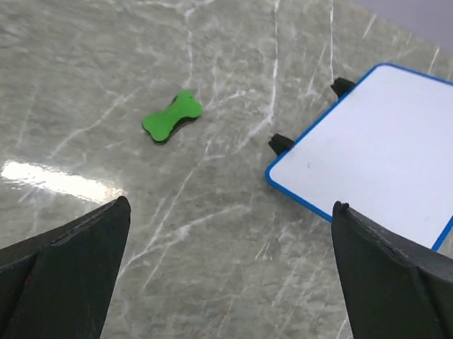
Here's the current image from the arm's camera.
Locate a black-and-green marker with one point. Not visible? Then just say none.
none
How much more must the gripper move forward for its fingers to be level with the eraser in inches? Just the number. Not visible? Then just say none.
9.2
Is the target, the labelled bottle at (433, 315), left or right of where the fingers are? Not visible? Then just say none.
none
